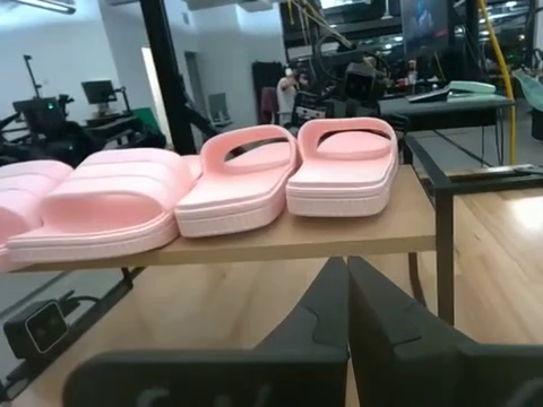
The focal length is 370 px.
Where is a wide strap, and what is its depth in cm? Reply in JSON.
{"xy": [321, 128], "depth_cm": 36.8}
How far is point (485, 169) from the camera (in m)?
0.857
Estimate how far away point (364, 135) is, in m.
0.365
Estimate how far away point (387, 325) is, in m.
0.066
